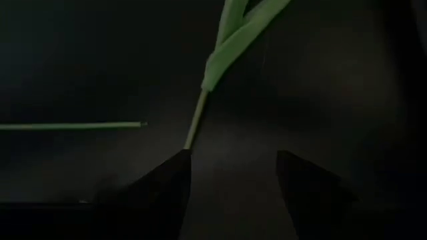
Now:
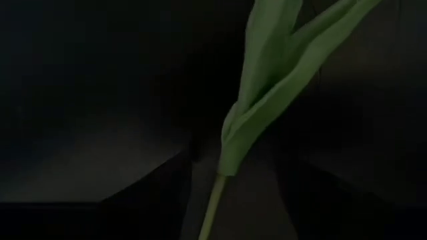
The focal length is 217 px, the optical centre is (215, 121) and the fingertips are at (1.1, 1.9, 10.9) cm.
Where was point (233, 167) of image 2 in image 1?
[212, 84]
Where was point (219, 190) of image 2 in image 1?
[203, 98]
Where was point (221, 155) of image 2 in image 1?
[204, 78]
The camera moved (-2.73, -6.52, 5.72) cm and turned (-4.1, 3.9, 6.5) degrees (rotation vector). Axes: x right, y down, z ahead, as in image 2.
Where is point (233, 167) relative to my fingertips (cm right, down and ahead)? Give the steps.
Match in image 1: (212, 84)
Lens distortion: small
With the camera's turn undone = (212, 84) rotated by (4.1, -3.9, -6.5) degrees = (192, 69)
Disparity in y = 69 - 167 = -98 px
Pixels from centre = 69 - 121 = -52 px
Depth = (focal length * move down - pixels from centre * move ahead) / disparity = (217 * (-6.52) - (-52) * 5.72) / (-98) = (-1414.84 - (-297.44)) / (-98) = -1117.4 / (-98) = 11.4 cm
Right of the camera = (x - centre x) * depth / focal length = (233 - 215) * 11.4 / 217 = 0.9 cm
Down from the camera = (y - centre y) * depth / focal length = (167 - 121) * 11.4 / 217 = 2.4 cm
From the fingertips = (right, down, depth) - fingertips = (0.9, 2.4, 11.4) - (1.1, 1.9, 10.9) = (-0.2, 0.5, 0.5) cm
Would the fingertips close on that exact spot? yes
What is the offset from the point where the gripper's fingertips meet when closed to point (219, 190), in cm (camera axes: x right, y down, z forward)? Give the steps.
Match in image 1: (203, 98)
Lens distortion: small
With the camera's turn undone = (203, 98) rotated by (4.1, -3.9, -6.5) degrees = (184, 84)
Disparity in y = 84 - 190 = -106 px
Pixels from centre = 84 - 121 = -37 px
Depth = (focal length * move down - pixels from centre * move ahead) / disparity = (217 * (-6.52) - (-37) * 5.72) / (-106) = (-1414.84 - (-211.64)) / (-106) = -1203.2 / (-106) = 11.4 cm
Right of the camera = (x - centre x) * depth / focal length = (219 - 215) * 11.4 / 217 = 0.2 cm
Down from the camera = (y - centre y) * depth / focal length = (190 - 121) * 11.4 / 217 = 3.6 cm
From the fingertips = (right, down, depth) - fingertips = (0.2, 3.6, 11.4) - (1.1, 1.9, 10.9) = (-0.9, 1.7, 0.5) cm
Would the fingertips close on that exact spot? no
